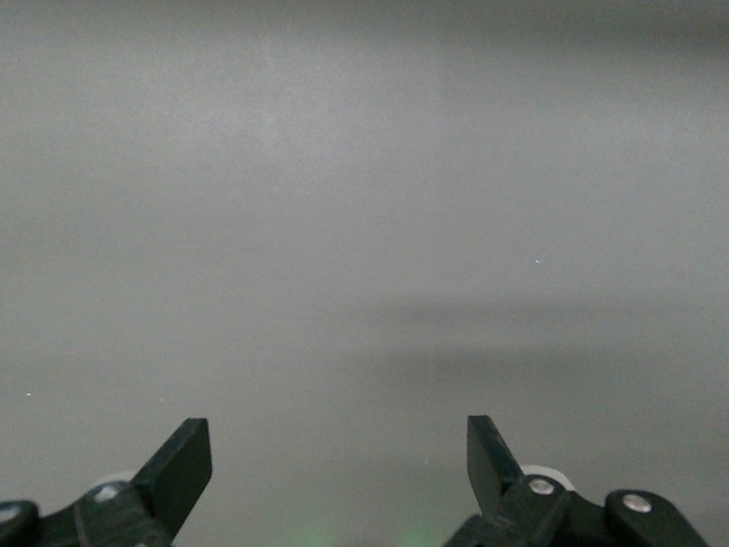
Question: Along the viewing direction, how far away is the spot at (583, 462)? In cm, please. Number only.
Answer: 64.6

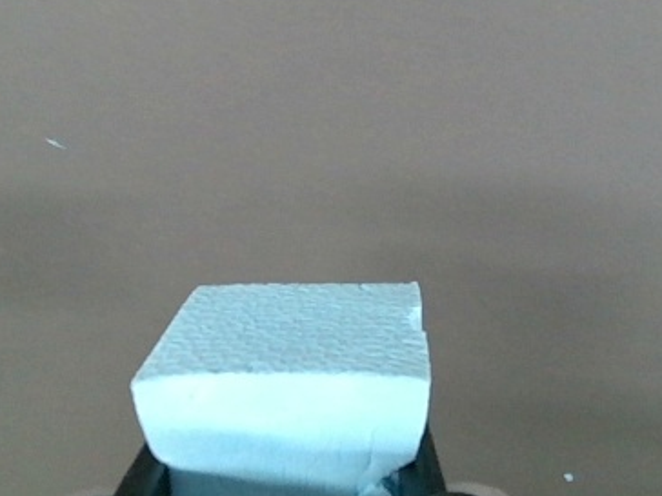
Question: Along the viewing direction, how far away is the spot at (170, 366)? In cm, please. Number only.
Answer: 12.9

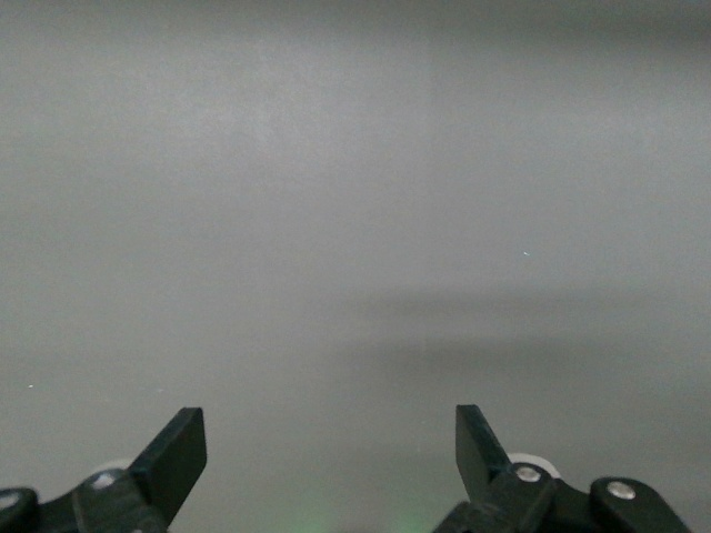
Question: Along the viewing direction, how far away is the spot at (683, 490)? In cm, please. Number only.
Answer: 66.2

